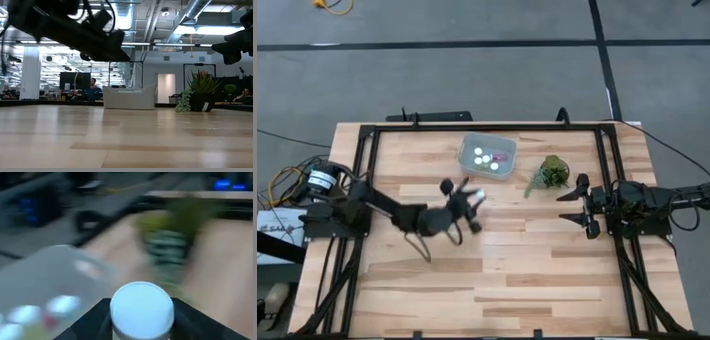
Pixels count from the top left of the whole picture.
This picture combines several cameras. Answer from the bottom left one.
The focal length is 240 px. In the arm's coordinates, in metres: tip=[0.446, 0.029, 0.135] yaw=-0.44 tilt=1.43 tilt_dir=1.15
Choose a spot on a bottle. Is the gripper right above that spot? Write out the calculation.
Bottle: pixel (141, 310)
Going straight down, the gripper lands at: (143, 309)
Gap right in the picture ~ -0.001 m
Gap up in the picture ~ -0.012 m
Picture right, in the arm's axes = (cos(yaw), sin(yaw)) = (cos(-0.44), sin(-0.44)) = (0.905, -0.426)
Picture up, in the arm's axes = (-sin(yaw), cos(yaw)) = (0.426, 0.905)
Move = gap right * picture right + gap up * picture up = -0.001 * (0.905, -0.426) + (-0.012) * (0.426, 0.905) = (-0.006, -0.010) m
Goal = tip + move = (0.446, 0.029) + (-0.006, -0.010) = (0.440, 0.019) m
Distance to move = sqrt((-0.006)**2 + (-0.010)**2) = 0.012 m
Lined up (within 0.02 m)? 0.012 < 0.02, so yes
